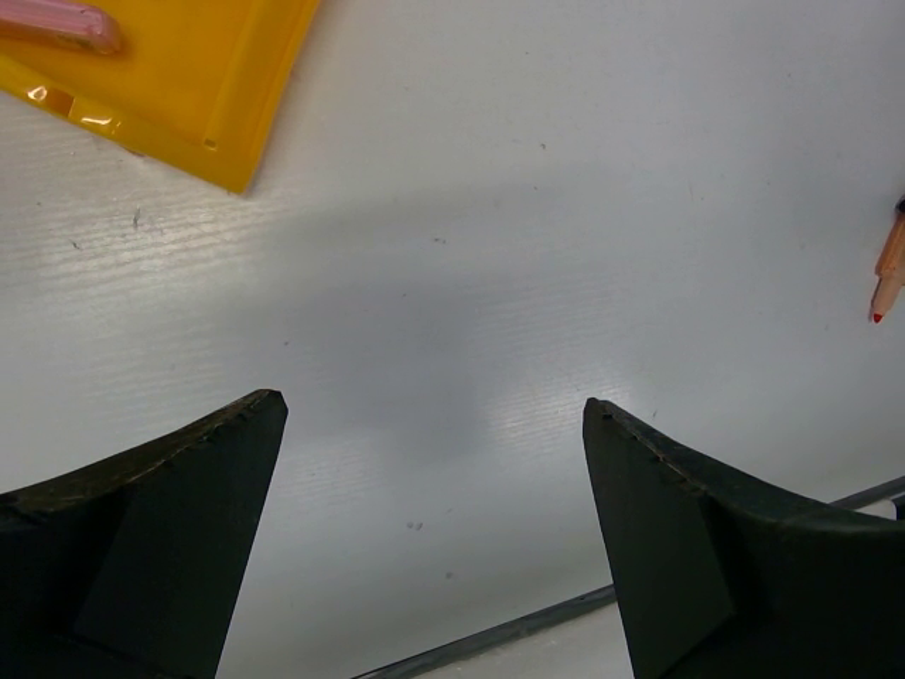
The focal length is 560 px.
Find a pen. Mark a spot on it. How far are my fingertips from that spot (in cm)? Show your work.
Where the fingertips would meet: pixel (429, 407), depth ~ 14.9 cm
Pen: pixel (891, 268), depth ~ 39.0 cm
Forward = object depth - fingertip depth = 39.0 - 14.9 = 24.1 cm
Right of the fingertips ~ 31.8 cm
Down from the fingertips ~ -7.1 cm
Total distance = sqrt(forward**2 + right**2 + down**2) = sqrt(24.1**2 + 31.8**2 + (-7.1)**2) = 40.5 cm
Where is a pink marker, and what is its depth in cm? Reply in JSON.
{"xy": [71, 24], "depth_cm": 21.3}
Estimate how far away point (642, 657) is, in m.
0.103
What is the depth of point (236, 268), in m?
0.266
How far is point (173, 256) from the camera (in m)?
0.257
